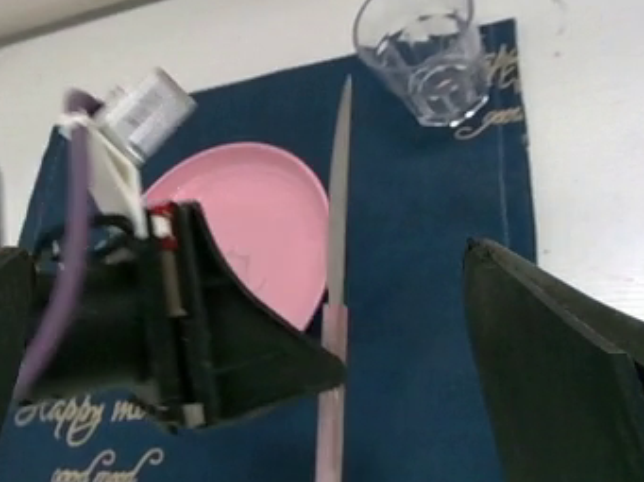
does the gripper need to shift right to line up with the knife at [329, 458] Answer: yes
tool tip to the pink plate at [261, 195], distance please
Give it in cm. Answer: About 43.9 cm from the pink plate at [261, 195].
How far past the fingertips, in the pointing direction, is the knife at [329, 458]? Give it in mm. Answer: Still 47 mm.
